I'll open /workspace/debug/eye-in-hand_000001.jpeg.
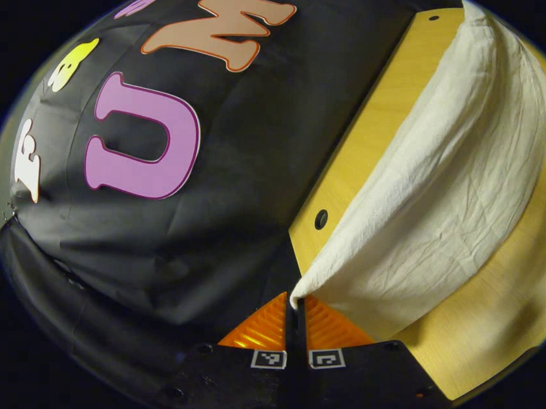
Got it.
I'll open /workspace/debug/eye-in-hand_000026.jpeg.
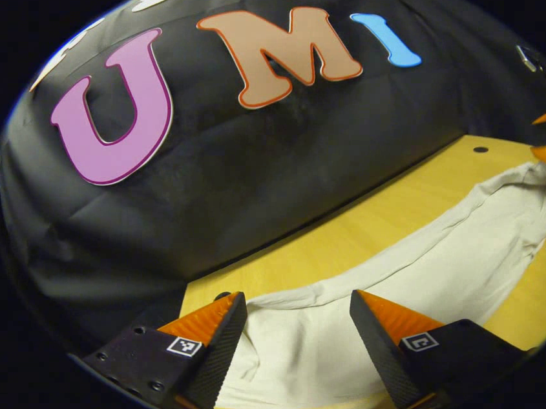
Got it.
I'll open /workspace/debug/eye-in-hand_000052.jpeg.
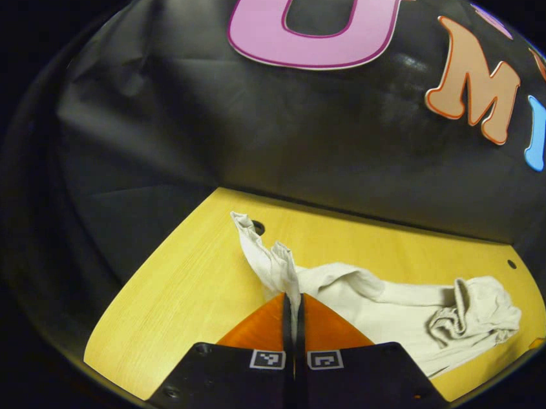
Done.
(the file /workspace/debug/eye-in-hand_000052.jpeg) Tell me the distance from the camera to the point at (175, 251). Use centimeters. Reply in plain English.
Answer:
I'd estimate 31.9 centimeters.
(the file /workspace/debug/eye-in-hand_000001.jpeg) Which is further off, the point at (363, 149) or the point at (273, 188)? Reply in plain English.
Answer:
The point at (273, 188) is the more distant one.
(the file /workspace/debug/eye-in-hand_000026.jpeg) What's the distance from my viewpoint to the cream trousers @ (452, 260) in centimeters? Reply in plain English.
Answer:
Close to 19.5 centimeters.
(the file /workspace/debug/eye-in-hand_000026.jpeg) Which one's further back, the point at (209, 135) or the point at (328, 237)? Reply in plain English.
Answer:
The point at (328, 237), it's more distant.
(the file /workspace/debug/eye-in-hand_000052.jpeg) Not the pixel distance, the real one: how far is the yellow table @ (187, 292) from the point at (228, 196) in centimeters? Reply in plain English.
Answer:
That's roughly 29.4 centimeters.
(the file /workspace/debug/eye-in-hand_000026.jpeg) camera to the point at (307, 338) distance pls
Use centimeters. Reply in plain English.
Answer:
It's about 21.2 centimeters away.
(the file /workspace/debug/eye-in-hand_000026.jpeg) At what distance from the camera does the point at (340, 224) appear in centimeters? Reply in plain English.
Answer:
Close to 44.1 centimeters.
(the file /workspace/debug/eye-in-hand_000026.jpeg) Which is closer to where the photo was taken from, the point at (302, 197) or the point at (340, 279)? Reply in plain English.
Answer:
the point at (340, 279)
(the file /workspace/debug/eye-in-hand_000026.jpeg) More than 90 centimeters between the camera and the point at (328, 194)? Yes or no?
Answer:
No.
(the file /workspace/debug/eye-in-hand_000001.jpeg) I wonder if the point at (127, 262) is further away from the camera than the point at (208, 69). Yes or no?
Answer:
Yes.
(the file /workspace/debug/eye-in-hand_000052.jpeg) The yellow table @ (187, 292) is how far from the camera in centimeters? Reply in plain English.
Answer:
Maybe 25.3 centimeters.
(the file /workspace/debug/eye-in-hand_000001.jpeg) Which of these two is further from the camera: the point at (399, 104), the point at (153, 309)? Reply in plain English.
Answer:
The point at (153, 309), I'd say.
